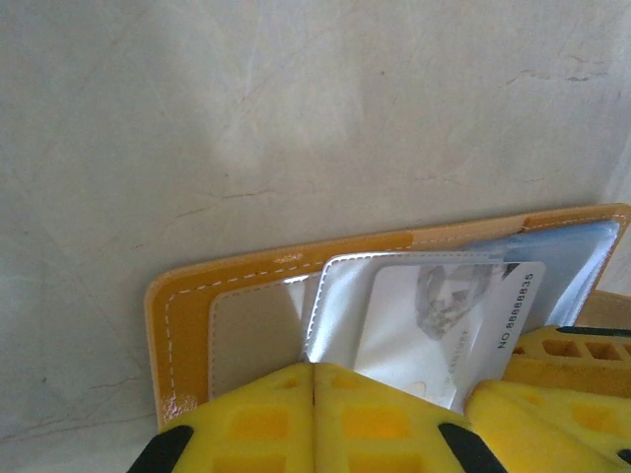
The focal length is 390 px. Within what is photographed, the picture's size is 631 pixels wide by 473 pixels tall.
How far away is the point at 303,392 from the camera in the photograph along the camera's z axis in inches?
2.91

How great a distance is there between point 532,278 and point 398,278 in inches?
1.73

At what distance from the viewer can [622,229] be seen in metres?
0.14

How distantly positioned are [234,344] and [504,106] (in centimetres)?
8.1

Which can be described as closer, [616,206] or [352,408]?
[352,408]

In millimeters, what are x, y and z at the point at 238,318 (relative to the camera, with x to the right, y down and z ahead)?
(-14, 16, 77)

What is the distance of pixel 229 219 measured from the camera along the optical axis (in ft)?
0.23

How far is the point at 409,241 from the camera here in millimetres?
91

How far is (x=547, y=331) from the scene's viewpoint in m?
0.13

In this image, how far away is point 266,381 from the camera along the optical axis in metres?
0.08

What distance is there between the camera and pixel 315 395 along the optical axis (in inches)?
2.87

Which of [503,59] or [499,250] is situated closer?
[503,59]

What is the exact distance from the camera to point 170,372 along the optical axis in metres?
0.07

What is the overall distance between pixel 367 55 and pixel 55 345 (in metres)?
0.07

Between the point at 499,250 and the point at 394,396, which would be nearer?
the point at 394,396

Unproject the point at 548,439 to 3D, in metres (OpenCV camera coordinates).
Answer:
(0.059, 0.050, 0.094)

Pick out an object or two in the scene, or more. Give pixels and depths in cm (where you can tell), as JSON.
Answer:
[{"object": "clear pocket", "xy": [444, 316]}, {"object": "holder", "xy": [187, 295], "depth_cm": 6.9}]

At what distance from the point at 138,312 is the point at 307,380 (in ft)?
0.12
